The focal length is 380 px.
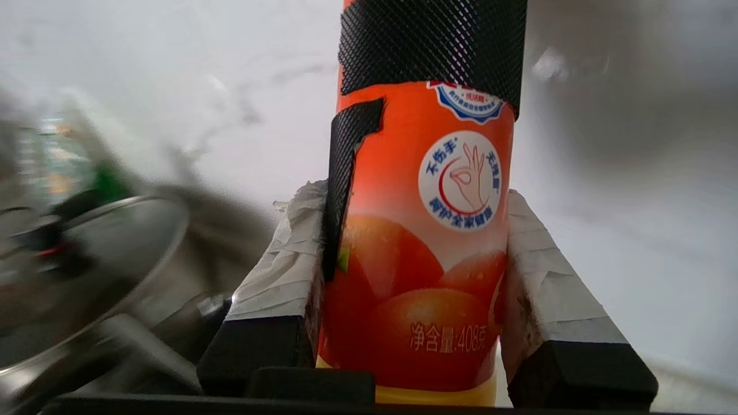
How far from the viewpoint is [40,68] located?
0.49 meters

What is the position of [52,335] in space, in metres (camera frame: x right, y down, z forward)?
(-0.292, 0.113, 0.341)

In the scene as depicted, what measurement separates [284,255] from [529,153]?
0.19 m

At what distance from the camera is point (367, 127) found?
103 millimetres

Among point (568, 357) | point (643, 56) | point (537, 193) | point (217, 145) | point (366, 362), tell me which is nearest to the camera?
point (568, 357)

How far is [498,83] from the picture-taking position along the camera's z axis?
10.3cm

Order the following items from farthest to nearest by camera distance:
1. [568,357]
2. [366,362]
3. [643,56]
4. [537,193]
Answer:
[537,193], [643,56], [366,362], [568,357]

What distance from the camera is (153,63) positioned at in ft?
1.17

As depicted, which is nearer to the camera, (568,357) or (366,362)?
(568,357)

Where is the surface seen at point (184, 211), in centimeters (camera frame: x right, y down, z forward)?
(-21.5, -0.1, 43.5)

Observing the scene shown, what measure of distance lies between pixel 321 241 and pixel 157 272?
0.31m

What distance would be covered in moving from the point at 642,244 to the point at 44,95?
0.72 meters

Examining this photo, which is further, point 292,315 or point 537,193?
point 537,193

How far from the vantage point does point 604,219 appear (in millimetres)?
235

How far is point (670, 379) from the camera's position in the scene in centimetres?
27.9

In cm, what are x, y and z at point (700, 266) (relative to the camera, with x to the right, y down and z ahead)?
(20.1, 3.3, 22.4)

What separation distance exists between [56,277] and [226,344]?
1.395 ft

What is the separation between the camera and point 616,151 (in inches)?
8.18

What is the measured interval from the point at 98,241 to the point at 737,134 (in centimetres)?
56.8

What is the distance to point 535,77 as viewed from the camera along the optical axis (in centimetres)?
20.4

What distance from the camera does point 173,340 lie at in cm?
35.2

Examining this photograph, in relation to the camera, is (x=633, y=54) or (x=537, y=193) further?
(x=537, y=193)

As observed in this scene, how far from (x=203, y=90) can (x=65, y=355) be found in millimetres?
253
